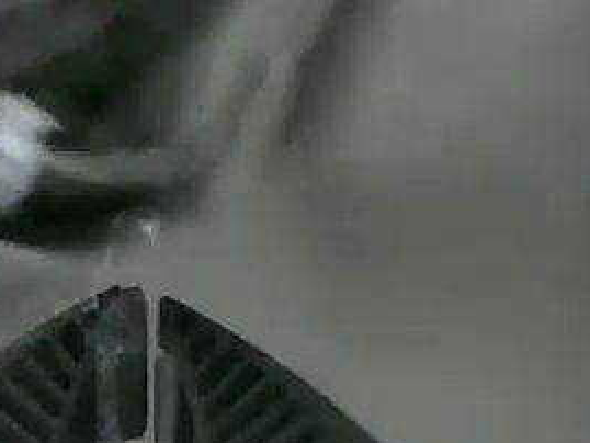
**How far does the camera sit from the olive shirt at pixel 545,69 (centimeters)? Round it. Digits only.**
18

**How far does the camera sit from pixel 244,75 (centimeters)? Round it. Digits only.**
17

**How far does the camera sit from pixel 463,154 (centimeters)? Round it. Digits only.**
18

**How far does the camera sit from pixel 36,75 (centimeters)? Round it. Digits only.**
16

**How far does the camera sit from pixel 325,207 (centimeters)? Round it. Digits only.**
18

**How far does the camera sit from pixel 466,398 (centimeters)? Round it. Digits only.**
20

